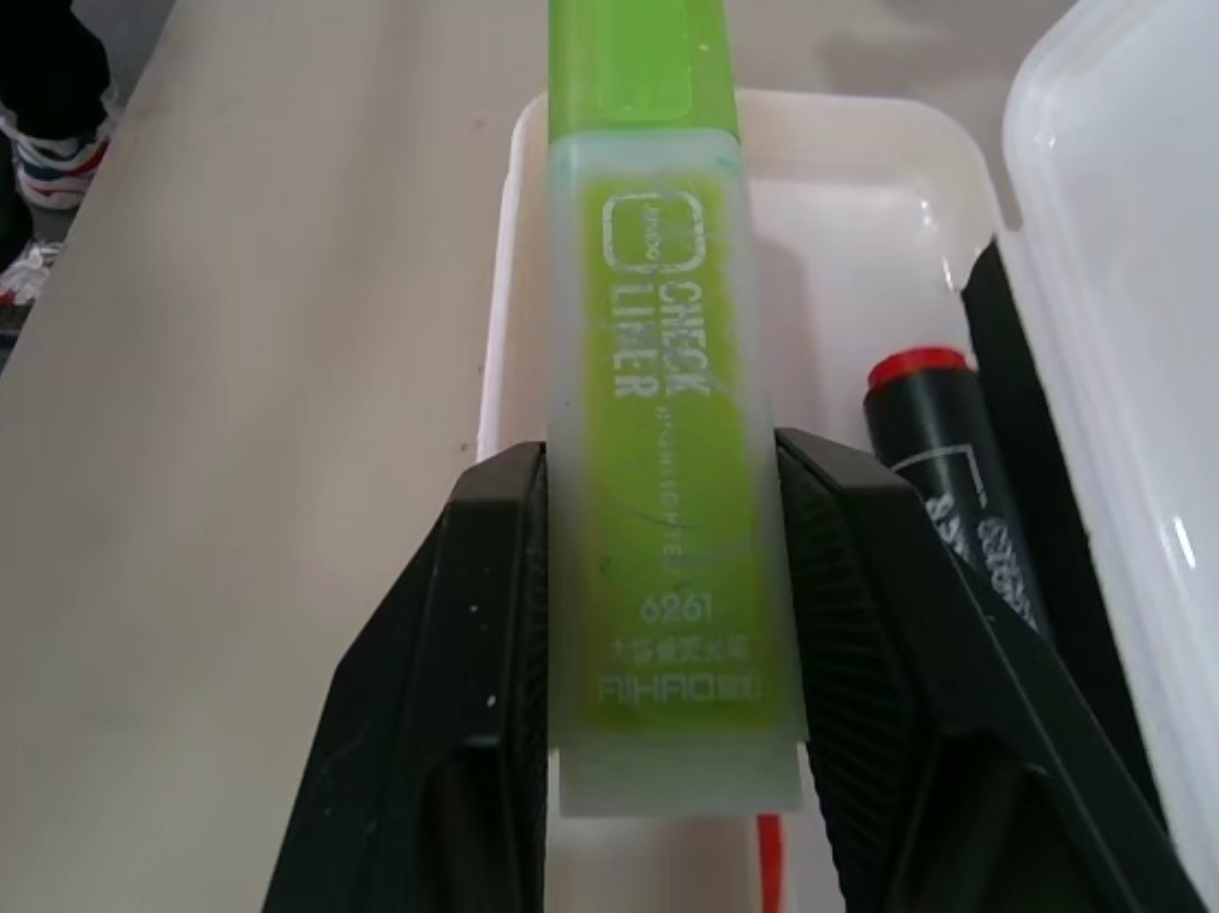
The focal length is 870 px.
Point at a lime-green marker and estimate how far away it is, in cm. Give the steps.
Position in the image: (649, 304)
Endpoints: (553, 380), (763, 377)
Size in pixels = sqrt((763 - 553)**2 + (380 - 377)**2) = 210 px
Physical size ~ 2.3 cm
Distance = focal length * physical size / size in pixels = 870 * 2.3 / 210 = 9.5 cm
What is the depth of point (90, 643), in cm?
13.0
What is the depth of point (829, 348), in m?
0.155
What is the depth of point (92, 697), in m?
0.126
